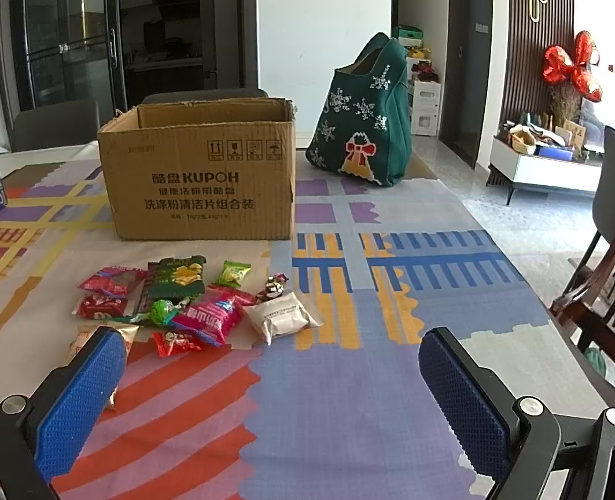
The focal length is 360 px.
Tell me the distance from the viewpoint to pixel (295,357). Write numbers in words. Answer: twenty-nine centimetres
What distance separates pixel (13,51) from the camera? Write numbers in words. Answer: one hundred twenty-nine centimetres
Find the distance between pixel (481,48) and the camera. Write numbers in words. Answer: two hundred seventy-three centimetres
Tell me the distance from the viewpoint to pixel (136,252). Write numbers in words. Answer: forty-one centimetres
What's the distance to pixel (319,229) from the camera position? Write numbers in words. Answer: forty-seven centimetres
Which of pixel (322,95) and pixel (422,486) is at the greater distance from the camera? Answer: pixel (322,95)
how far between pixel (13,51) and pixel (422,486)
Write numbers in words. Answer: two hundred forty-four centimetres
